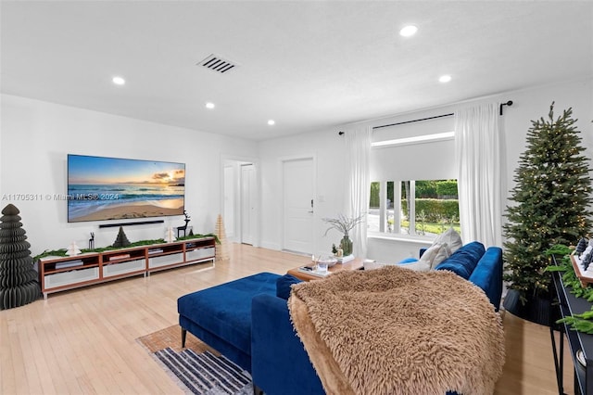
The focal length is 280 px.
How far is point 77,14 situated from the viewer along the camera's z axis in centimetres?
198

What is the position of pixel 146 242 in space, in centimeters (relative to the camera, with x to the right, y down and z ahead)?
(-234, 70, 443)

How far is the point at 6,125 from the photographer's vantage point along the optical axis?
351 centimetres

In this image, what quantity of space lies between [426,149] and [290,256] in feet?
10.5

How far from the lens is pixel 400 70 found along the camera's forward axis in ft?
9.43

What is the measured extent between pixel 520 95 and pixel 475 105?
1.52 feet

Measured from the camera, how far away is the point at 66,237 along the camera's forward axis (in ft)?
13.1

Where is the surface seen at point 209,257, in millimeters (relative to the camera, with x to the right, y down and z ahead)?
(-1549, 1069, 5055)

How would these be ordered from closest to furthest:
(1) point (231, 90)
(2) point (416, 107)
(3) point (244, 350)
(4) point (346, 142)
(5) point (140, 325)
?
(3) point (244, 350) < (5) point (140, 325) < (1) point (231, 90) < (2) point (416, 107) < (4) point (346, 142)

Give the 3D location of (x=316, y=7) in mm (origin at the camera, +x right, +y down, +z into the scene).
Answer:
(135, -1284, 1916)

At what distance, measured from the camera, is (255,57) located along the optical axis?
2611 millimetres

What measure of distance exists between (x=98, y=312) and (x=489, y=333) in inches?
137

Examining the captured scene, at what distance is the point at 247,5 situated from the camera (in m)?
1.89

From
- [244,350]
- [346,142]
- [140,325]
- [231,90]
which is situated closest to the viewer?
[244,350]

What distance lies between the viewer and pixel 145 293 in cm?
356

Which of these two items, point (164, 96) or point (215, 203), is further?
point (215, 203)

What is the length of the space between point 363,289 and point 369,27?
6.26 feet

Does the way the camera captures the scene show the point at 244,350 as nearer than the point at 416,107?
Yes

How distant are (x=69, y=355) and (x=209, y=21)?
9.03 ft

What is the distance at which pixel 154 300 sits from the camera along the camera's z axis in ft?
10.9

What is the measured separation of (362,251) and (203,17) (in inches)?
157

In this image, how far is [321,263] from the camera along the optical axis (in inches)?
123

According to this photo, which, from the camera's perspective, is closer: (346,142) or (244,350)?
(244,350)
